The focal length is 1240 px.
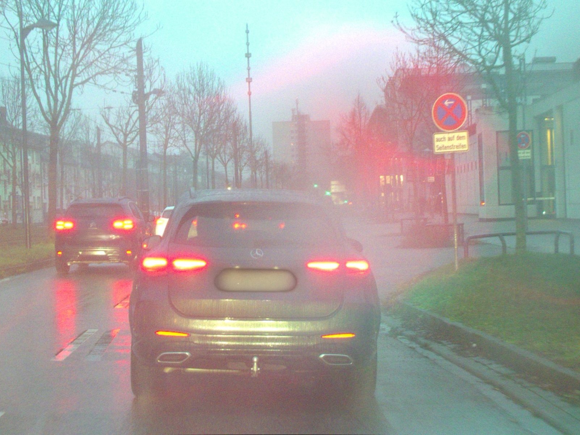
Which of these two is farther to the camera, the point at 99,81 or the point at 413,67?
the point at 99,81

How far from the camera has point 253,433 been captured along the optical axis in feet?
27.0

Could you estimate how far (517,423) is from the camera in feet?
27.7

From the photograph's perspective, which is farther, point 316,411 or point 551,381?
point 551,381

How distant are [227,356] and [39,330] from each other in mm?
1268

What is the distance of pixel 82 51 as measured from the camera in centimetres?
3570

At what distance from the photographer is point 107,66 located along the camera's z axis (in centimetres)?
3773

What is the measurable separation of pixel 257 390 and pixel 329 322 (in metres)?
0.66

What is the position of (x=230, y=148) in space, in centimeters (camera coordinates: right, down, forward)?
(-40, -47, 838)

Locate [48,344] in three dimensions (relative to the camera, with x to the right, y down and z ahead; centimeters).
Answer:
(-160, 83, 821)

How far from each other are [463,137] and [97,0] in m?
20.9

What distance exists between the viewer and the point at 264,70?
832cm

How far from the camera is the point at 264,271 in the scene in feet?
27.5

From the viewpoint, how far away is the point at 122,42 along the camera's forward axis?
36.9 meters

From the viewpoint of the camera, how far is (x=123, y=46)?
37321 millimetres

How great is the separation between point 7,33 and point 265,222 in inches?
752

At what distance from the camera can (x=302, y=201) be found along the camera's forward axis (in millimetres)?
8431

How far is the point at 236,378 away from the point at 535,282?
31.5ft

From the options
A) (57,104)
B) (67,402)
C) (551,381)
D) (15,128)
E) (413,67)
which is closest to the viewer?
(67,402)

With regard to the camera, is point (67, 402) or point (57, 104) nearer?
point (67, 402)

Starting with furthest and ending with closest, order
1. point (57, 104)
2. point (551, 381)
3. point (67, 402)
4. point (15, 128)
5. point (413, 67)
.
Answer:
point (15, 128) → point (57, 104) → point (413, 67) → point (551, 381) → point (67, 402)

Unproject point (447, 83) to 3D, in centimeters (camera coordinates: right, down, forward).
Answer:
(246, -207, 1947)

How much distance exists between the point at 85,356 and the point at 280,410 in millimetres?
1355
